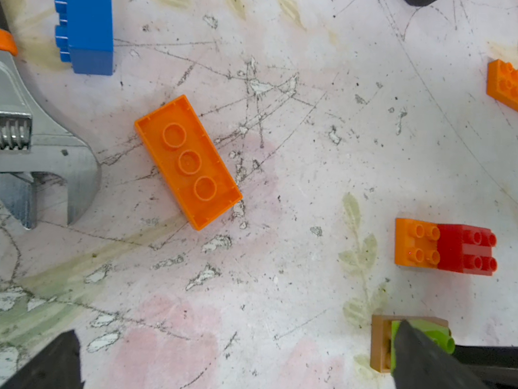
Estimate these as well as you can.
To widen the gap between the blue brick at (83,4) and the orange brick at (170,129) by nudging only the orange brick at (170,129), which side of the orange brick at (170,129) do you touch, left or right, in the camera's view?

Left.

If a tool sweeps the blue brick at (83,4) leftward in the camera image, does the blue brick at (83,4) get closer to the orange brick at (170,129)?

No.

